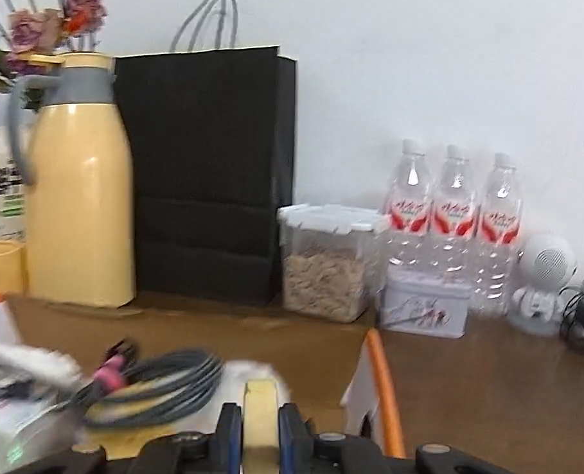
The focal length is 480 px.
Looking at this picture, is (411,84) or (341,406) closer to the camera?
(341,406)

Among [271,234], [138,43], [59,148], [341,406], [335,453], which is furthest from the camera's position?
[138,43]

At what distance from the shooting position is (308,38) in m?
0.651

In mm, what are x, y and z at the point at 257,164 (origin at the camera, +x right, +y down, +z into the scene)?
(-41, -90, 581)

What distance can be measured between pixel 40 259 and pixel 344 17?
0.519 metres

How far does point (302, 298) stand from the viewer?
22.85 inches

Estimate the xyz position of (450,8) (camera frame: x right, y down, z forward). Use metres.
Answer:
(0.226, -0.330, 0.598)

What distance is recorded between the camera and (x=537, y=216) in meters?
0.619

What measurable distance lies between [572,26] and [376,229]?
1.431ft

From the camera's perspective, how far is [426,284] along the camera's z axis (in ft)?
1.777

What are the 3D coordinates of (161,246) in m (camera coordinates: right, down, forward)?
(-0.174, 0.011, 0.627)

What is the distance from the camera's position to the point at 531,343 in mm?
538

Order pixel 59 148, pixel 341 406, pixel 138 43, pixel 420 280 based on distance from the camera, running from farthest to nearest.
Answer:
pixel 138 43 → pixel 420 280 → pixel 59 148 → pixel 341 406

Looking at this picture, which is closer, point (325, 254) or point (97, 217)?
point (97, 217)

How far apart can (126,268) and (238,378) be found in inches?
14.63

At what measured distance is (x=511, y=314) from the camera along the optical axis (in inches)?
24.21

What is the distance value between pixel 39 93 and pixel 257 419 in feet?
2.234

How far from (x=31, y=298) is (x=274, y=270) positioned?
315 millimetres

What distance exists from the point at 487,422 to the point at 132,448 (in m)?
0.293

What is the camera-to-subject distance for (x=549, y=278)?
0.572 m

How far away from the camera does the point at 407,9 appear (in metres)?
0.613

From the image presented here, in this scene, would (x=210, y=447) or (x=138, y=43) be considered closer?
(x=210, y=447)

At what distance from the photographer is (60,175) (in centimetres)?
48.9
